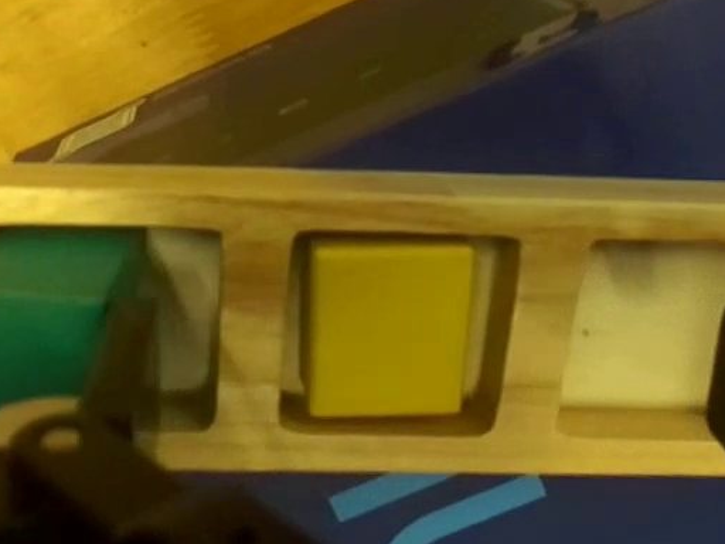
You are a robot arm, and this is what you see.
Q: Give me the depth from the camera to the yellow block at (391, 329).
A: About 17.5 centimetres from the camera.
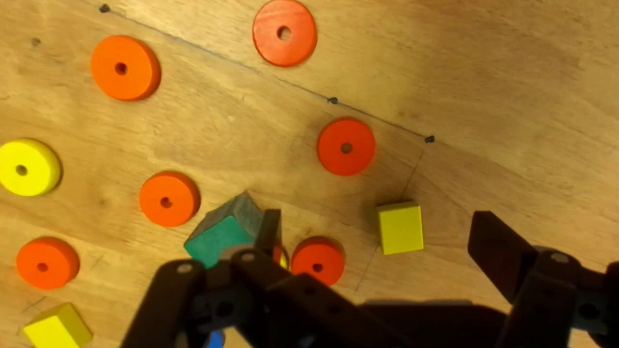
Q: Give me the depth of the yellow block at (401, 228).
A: About 23.0 centimetres from the camera.
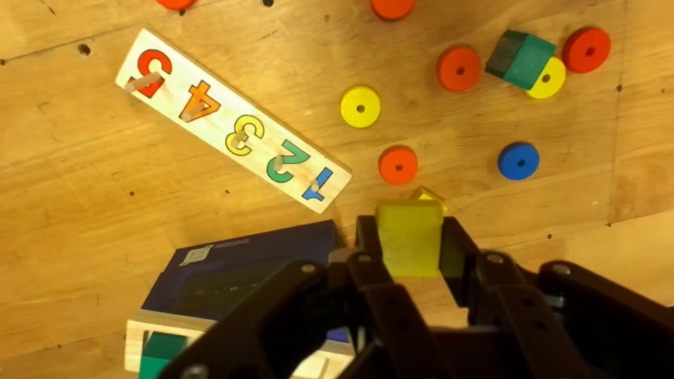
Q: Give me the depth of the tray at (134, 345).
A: About 28.5 centimetres from the camera.
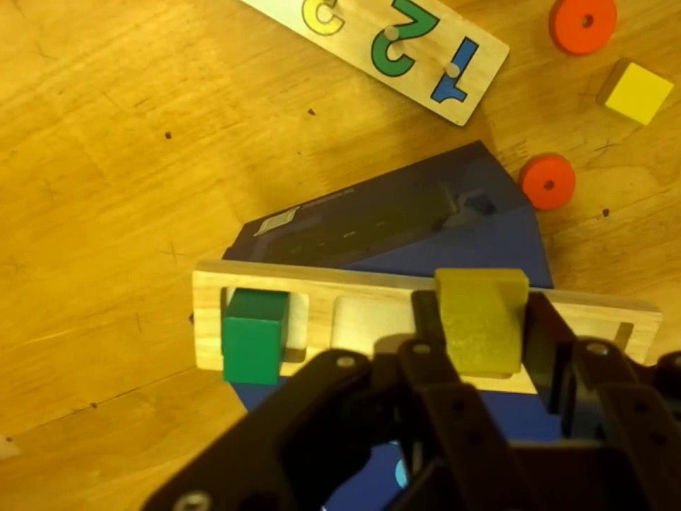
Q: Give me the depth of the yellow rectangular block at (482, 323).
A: About 15.8 centimetres from the camera.
